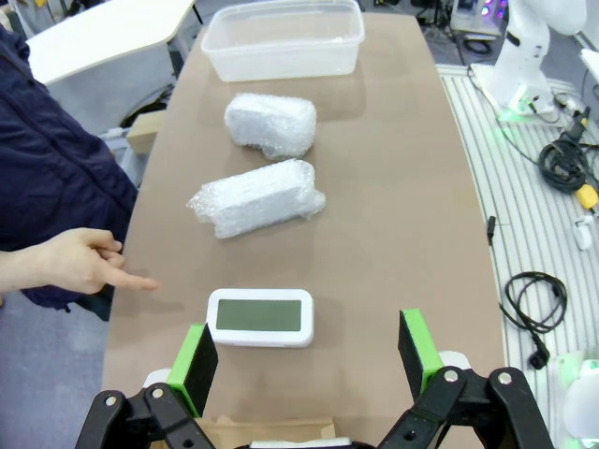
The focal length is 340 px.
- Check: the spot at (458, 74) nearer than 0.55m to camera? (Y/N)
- N
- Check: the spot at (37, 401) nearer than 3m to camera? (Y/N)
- Y
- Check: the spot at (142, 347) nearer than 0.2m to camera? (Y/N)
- N
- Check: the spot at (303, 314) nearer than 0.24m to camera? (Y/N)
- N
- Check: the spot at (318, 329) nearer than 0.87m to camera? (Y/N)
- Y
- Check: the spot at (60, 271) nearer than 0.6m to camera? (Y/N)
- Y
